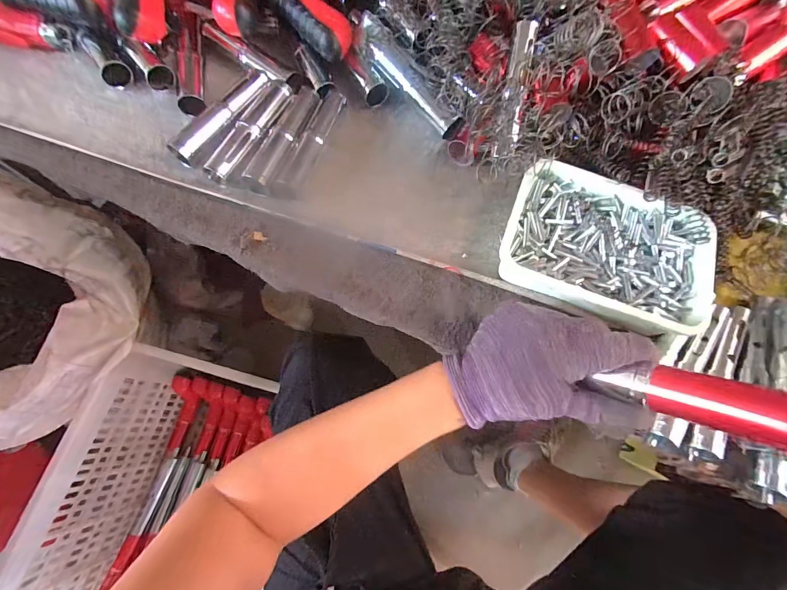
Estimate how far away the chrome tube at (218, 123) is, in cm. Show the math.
Endpoints: (260, 72), (176, 157)
Actual size ≈ 12.1 cm
Size in pixels = √((260 − 176)² + (157 − 72)²) = 120 px
Focal length ≈ 370 px
Distance from the camera = focal length × actual size ÷ size in pixels = 370 × 12.1 ÷ 120 = 37.3 cm
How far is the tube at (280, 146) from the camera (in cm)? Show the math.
Endpoints: (314, 91), (249, 188)
Actual size ≈ 11.7 cm
Size in pixels = √((314 − 249)² + (188 − 91)²) = 117 px
Distance from the camera = focal length × actual size ÷ size in pixels = 370 × 11.7 ÷ 117 = 37.0 cm
